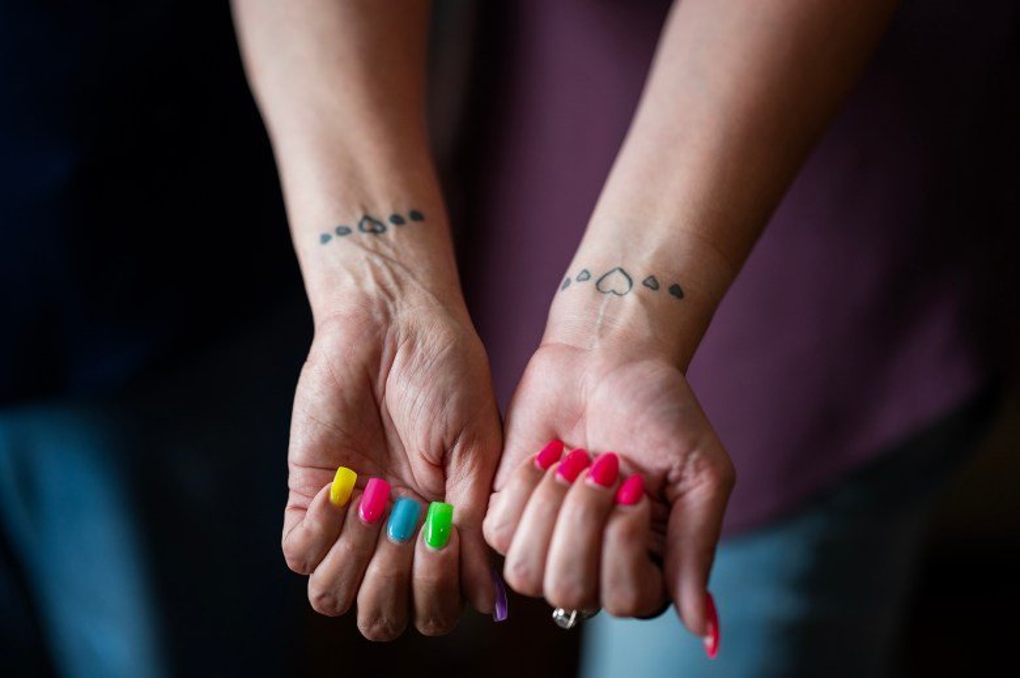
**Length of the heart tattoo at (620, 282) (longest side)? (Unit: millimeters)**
About 41 mm.

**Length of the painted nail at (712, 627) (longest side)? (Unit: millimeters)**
About 21 mm.

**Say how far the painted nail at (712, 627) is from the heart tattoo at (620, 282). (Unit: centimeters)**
About 12.3 cm.

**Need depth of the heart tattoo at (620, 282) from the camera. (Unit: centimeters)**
About 53.4 cm.

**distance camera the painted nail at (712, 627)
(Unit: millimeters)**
About 491 mm.

